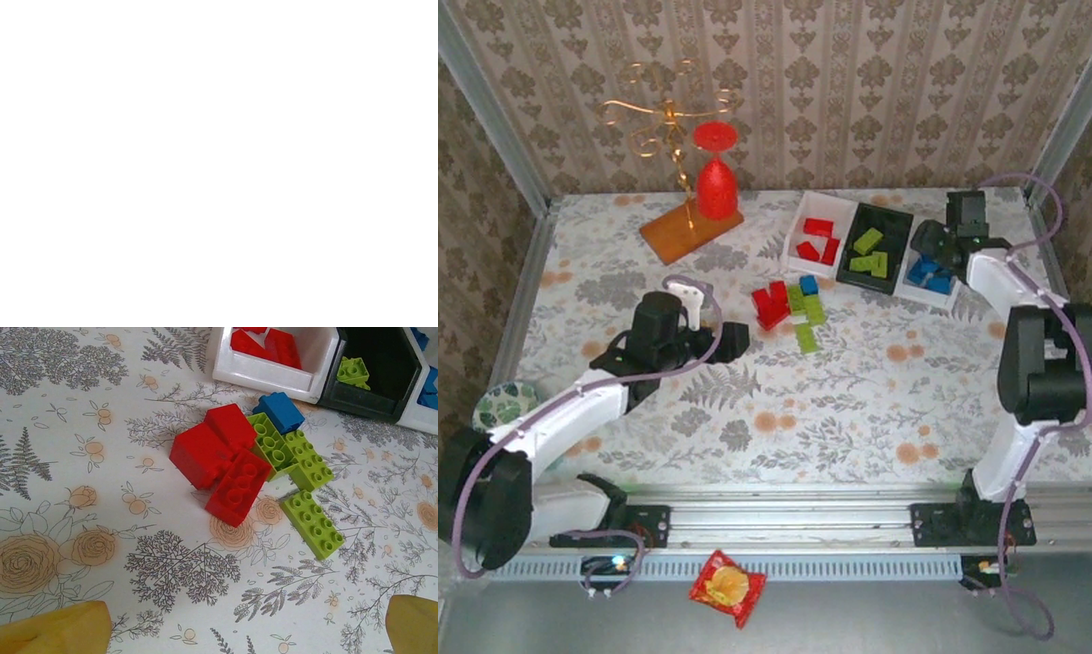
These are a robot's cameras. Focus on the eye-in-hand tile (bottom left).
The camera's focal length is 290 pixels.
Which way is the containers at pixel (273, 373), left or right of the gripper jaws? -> right
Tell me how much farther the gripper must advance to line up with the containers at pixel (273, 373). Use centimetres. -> 25.8
